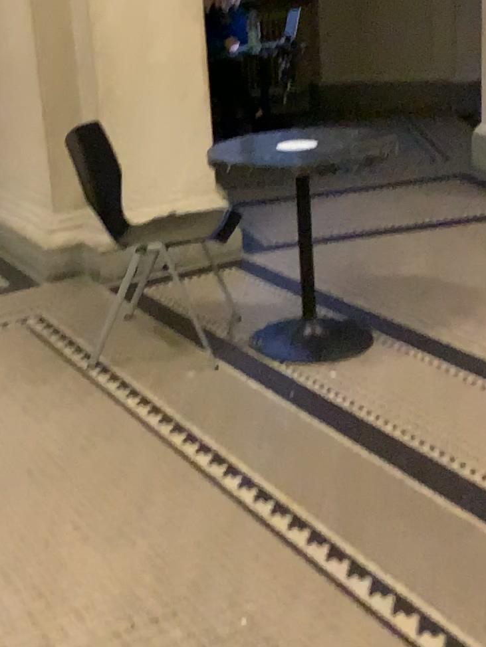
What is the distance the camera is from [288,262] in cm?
461

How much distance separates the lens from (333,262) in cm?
458

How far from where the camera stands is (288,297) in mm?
4213

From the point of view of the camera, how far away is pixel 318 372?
3.52 meters

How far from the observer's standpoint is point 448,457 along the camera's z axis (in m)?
2.94

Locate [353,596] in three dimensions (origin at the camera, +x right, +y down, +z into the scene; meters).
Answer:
(0.23, 0.58, 2.39)

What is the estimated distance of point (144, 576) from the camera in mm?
2490

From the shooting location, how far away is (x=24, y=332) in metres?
4.02

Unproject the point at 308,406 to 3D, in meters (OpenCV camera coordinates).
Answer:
(0.20, 0.25, 3.28)

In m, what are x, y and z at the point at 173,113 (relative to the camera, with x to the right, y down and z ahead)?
(-0.30, -0.94, 4.66)

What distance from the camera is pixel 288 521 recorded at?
8.80 feet

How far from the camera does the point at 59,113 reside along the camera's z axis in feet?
15.3

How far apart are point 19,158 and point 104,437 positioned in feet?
6.81
